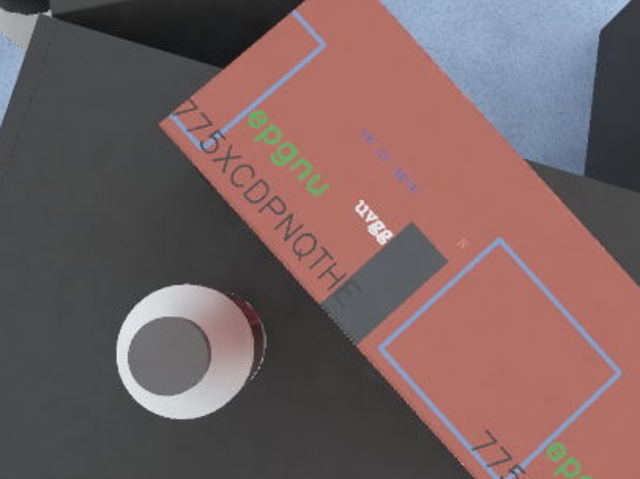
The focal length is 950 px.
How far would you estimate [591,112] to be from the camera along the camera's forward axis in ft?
2.597

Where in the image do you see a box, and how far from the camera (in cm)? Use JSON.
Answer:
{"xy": [500, 314], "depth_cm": 21.1}

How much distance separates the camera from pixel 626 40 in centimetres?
71.5

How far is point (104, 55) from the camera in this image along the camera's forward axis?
0.520 m

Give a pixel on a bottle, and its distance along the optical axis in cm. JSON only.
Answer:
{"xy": [189, 350], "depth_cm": 36.7}

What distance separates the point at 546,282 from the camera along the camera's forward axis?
21.2cm

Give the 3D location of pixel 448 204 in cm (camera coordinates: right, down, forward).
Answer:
(2.9, -0.8, 21.3)

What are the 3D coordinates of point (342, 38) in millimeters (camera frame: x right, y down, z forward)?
(5, -46, 216)

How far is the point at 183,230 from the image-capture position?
1.683 feet

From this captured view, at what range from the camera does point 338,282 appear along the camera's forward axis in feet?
0.696

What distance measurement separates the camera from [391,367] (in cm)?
21.1

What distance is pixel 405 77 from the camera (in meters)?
0.215

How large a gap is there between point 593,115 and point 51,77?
45.9 centimetres
